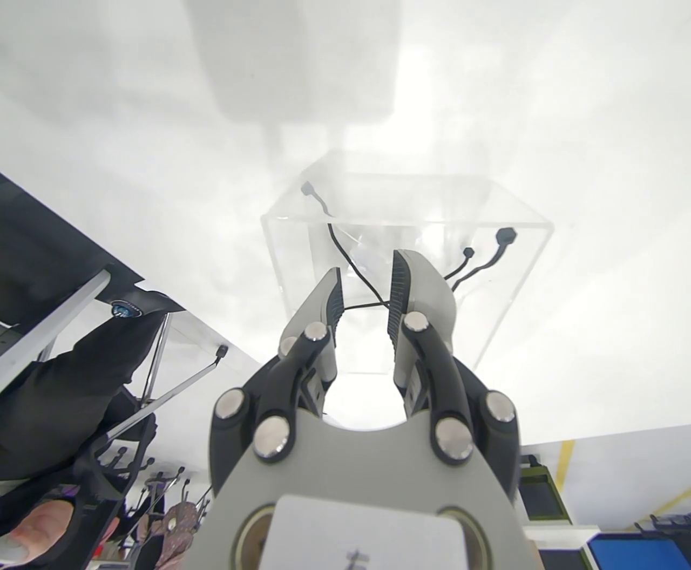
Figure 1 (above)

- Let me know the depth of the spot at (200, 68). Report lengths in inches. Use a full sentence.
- Looking through the camera, the spot at (200, 68) is about 4 inches away.
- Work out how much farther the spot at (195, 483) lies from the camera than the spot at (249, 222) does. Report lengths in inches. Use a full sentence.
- The spot at (195, 483) is farther from the camera than the spot at (249, 222) by 114 inches.
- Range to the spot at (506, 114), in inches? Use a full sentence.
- The z-distance from the camera to the spot at (506, 114) is 4 inches.
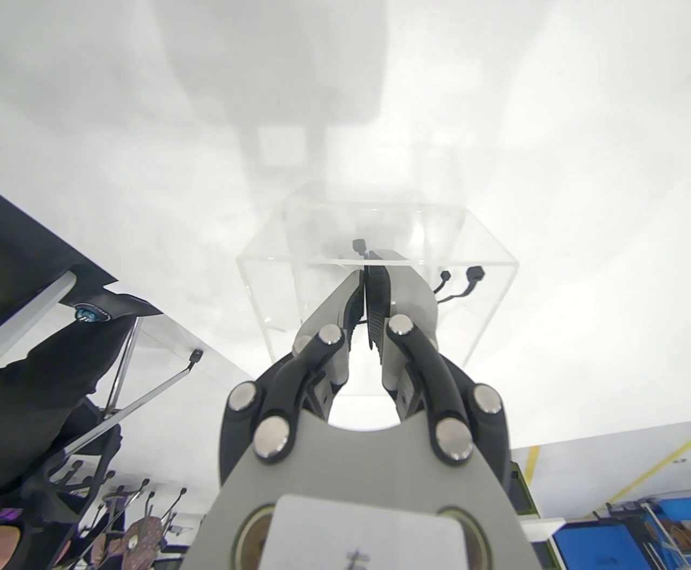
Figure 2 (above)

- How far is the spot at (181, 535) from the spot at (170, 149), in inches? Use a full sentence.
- The Euclidean distance from the spot at (181, 535) to the spot at (170, 149) measures 232 inches.
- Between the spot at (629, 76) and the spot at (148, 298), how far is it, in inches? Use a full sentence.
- A string stretched from the spot at (148, 298) to the spot at (629, 76) would measure 10 inches.
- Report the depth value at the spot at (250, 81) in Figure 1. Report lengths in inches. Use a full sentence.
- In camera coordinates, the spot at (250, 81) in Figure 1 has a depth of 4 inches.
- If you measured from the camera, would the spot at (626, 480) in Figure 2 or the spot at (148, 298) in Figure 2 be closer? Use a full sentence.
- Comparing how far the spot at (626, 480) in Figure 2 and the spot at (148, 298) in Figure 2 are from the camera, the nearer is the spot at (148, 298) in Figure 2.
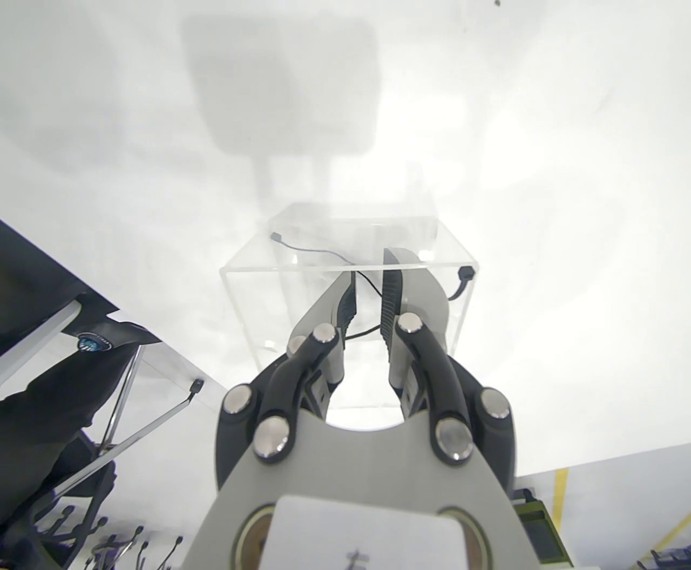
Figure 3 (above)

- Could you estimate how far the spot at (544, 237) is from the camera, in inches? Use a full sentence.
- The distance between the lens and the spot at (544, 237) is 5 inches.
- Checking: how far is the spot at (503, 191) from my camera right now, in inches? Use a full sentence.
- The distance between the camera and the spot at (503, 191) comes out to 5 inches.
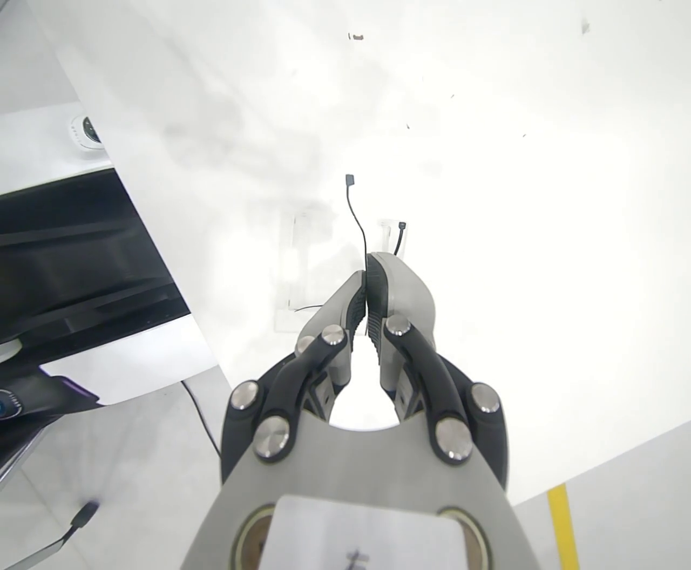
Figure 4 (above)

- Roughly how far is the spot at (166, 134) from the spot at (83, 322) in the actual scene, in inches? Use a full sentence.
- The distance from the spot at (166, 134) to the spot at (83, 322) is 25 inches.
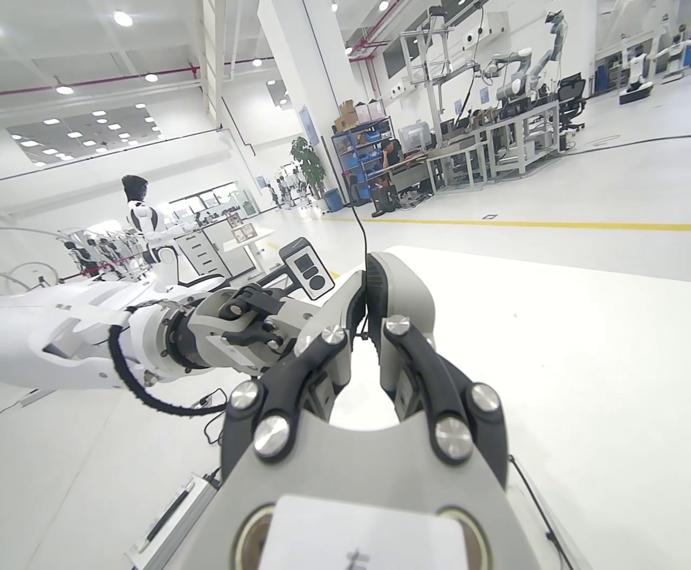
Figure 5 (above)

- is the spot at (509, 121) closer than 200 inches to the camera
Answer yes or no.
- Yes.
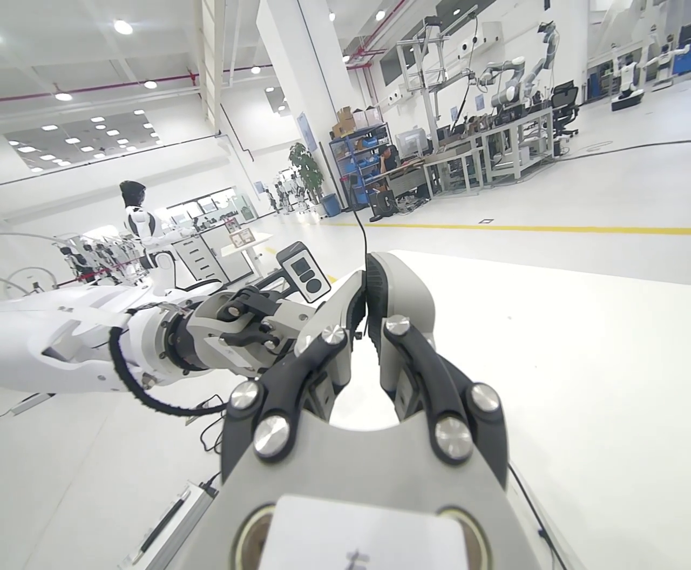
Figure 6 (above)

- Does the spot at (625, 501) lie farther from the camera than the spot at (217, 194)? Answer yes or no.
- No.
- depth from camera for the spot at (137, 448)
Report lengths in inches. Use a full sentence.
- The camera sees the spot at (137, 448) at a depth of 55 inches.
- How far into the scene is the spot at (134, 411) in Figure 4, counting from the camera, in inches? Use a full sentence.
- In camera coordinates, the spot at (134, 411) in Figure 4 has a depth of 35 inches.
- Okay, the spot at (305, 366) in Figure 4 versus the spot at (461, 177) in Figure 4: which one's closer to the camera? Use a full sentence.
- Between the spot at (461, 177) in Figure 4 and the spot at (305, 366) in Figure 4, the nearer to the camera turns out to be the spot at (305, 366) in Figure 4.
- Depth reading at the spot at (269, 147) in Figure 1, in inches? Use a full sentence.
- The distance between the camera and the spot at (269, 147) in Figure 1 comes out to 4 inches.
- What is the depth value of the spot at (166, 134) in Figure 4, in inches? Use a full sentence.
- The range from the camera to the spot at (166, 134) in Figure 4 is 8 inches.
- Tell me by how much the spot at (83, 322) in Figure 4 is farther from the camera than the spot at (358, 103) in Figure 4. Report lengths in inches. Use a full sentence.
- Relative to the camera, the spot at (83, 322) in Figure 4 is deeper than the spot at (358, 103) in Figure 4 by 13 inches.
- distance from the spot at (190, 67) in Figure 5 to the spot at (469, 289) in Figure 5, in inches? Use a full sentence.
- The estimated distance from the spot at (469, 289) in Figure 5 to the spot at (190, 67) in Figure 5 is 340 inches.
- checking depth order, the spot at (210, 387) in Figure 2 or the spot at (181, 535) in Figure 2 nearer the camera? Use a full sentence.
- Of the spot at (210, 387) in Figure 2 and the spot at (181, 535) in Figure 2, the lower depth value goes to the spot at (210, 387) in Figure 2.
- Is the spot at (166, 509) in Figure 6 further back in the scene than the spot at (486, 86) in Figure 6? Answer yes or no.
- No.
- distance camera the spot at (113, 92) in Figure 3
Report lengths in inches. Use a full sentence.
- The depth of the spot at (113, 92) in Figure 3 is 4 inches.
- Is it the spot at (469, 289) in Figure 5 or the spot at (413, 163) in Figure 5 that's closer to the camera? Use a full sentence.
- Looking at the spot at (469, 289) in Figure 5 and the spot at (413, 163) in Figure 5, the camera sits closer to the spot at (469, 289) in Figure 5.
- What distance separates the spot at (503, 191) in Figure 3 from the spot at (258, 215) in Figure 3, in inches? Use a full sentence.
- The real-world distance between the spot at (503, 191) in Figure 3 and the spot at (258, 215) in Figure 3 is approximately 5 inches.
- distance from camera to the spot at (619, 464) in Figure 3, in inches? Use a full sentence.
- The camera is separated from the spot at (619, 464) in Figure 3 by 73 inches.
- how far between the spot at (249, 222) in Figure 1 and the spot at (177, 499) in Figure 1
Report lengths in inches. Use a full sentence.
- The distance separating the spot at (249, 222) in Figure 1 and the spot at (177, 499) in Figure 1 is roughly 178 inches.
